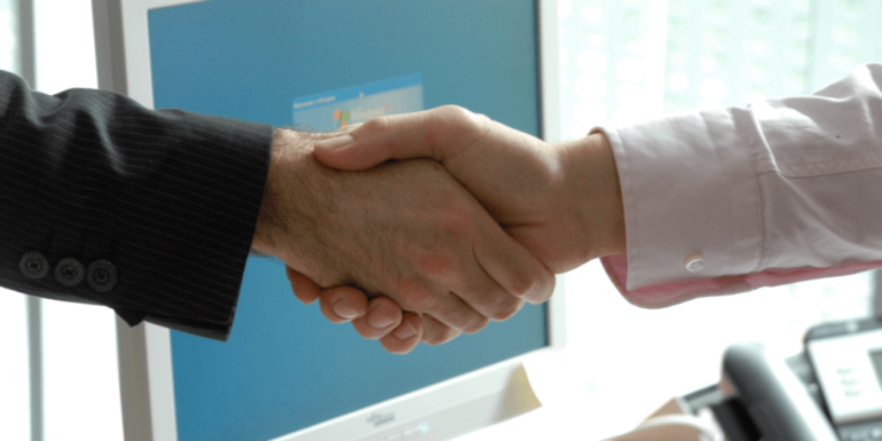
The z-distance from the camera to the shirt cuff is 52.0cm.
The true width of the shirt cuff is 9.5cm.
